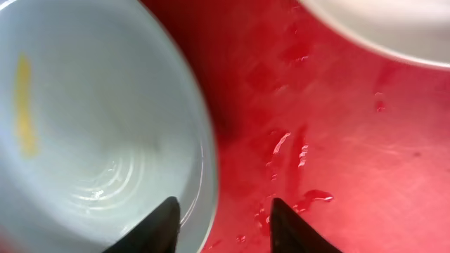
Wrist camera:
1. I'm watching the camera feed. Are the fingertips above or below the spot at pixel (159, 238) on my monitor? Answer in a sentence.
In the picture, the fingertips are above the spot at pixel (159, 238).
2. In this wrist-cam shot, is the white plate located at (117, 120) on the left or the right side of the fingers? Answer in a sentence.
From the hand's current position, the white plate located at (117, 120) is to the left.
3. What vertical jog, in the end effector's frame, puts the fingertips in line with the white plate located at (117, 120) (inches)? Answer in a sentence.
From the hand camera's perspective, the white plate located at (117, 120) is offset from the gripper centerline by 0.8 in up.
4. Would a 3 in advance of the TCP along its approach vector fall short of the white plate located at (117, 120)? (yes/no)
no
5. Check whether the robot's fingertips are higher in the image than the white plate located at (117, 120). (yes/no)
No.
